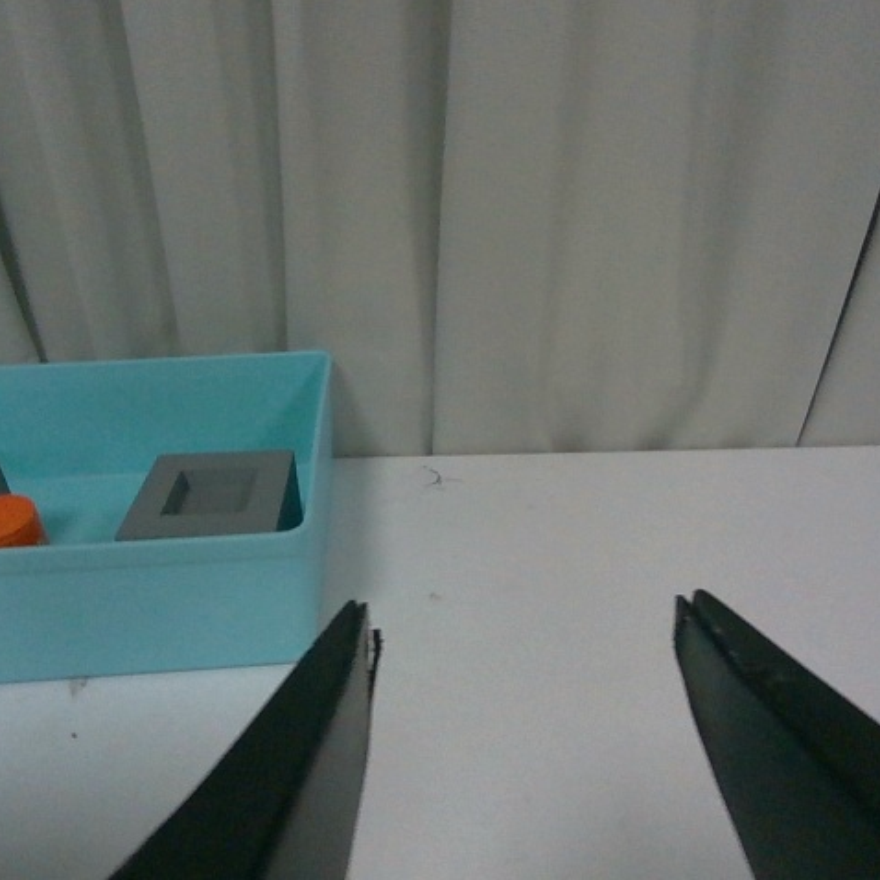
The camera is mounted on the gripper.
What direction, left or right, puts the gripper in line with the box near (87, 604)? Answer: Left
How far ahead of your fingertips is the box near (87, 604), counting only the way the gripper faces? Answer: 21.5 centimeters
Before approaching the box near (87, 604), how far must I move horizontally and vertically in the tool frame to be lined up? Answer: 19.2 centimeters left and 19.5 centimeters down
